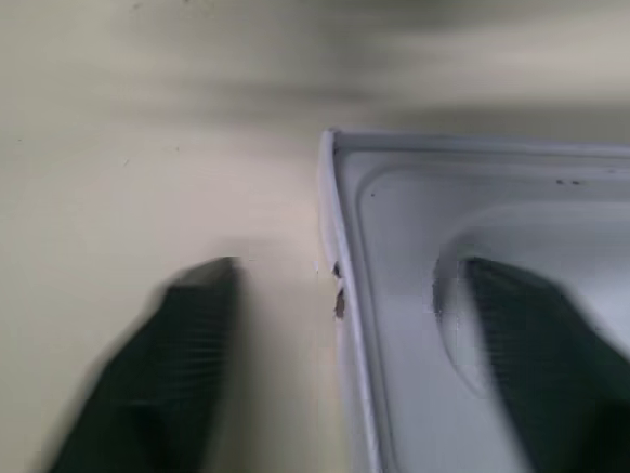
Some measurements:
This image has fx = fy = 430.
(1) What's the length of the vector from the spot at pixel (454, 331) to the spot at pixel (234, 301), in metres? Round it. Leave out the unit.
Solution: 0.05
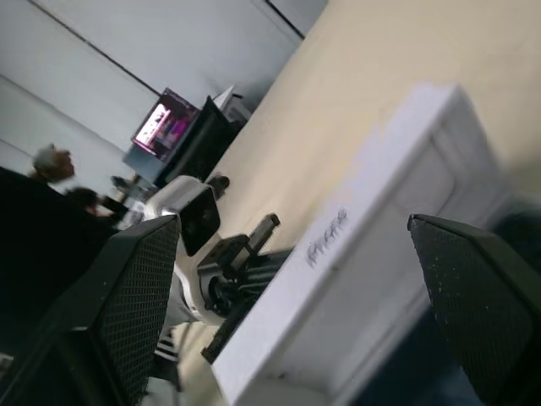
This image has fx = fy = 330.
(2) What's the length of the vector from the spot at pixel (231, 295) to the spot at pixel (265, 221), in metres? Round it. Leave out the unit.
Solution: 0.07
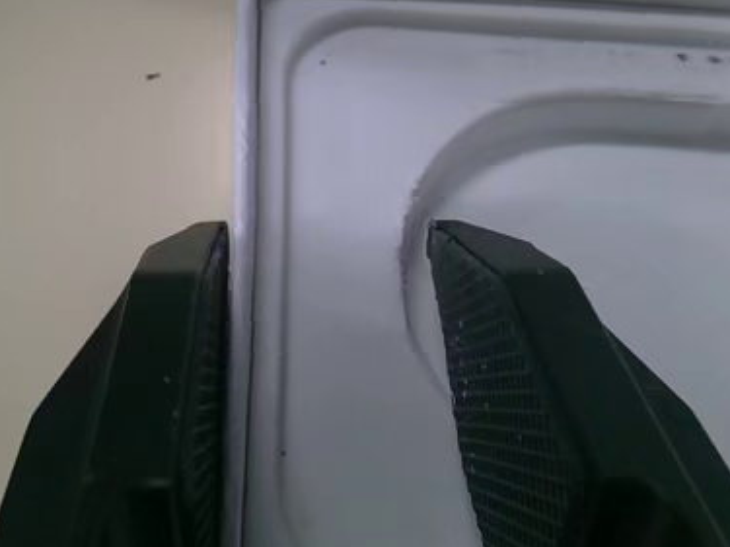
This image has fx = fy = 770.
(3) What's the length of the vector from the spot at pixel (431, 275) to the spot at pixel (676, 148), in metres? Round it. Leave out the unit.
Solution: 0.05
